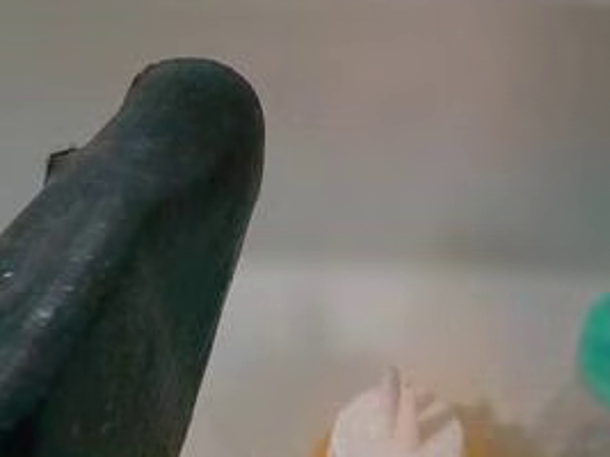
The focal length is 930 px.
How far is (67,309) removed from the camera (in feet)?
0.214

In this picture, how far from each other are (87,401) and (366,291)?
0.160m

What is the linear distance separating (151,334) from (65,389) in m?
0.011

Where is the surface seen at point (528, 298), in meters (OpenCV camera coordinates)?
(0.052, 0.016, 0.211)

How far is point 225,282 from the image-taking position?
9.1cm

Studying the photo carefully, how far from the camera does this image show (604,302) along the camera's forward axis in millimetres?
206

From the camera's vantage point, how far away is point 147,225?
73 mm

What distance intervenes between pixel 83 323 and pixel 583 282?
0.160 m

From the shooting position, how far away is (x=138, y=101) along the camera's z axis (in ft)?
0.295

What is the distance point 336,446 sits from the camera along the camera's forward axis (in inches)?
9.69

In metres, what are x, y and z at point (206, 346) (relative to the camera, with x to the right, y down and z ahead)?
(-0.008, 0.010, 0.088)

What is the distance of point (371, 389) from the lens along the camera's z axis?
9.40 inches

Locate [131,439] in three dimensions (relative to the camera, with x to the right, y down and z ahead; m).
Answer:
(-0.012, 0.015, 0.072)

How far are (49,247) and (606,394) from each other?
17.4cm

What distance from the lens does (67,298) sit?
0.066 meters

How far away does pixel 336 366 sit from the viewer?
239 mm
